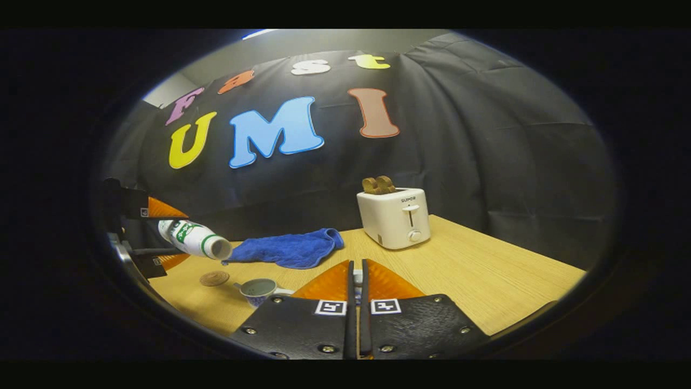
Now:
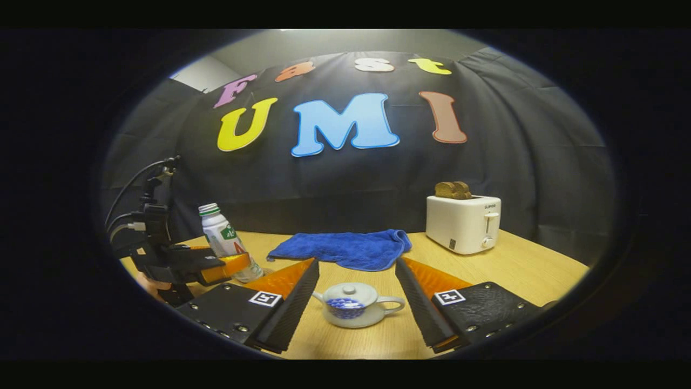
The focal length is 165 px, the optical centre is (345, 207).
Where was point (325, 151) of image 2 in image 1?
[258, 160]
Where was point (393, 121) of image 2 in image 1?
[319, 123]
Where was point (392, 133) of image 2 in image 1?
[316, 135]
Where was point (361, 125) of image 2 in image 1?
[288, 131]
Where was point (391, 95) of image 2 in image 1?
[319, 97]
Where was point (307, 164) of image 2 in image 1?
[244, 174]
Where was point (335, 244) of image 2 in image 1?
[274, 246]
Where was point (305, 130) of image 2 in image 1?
[239, 141]
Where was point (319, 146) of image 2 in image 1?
[252, 155]
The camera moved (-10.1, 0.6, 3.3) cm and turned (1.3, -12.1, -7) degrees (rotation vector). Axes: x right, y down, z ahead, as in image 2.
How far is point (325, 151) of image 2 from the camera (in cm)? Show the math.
Same point in image 1: (258, 160)
Lens distortion: too large to triangulate
Estimated depth ≈ 47.2 cm
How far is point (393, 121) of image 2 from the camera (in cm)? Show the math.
Same point in image 1: (319, 123)
Lens distortion: too large to triangulate
Estimated depth ≈ 42.9 cm
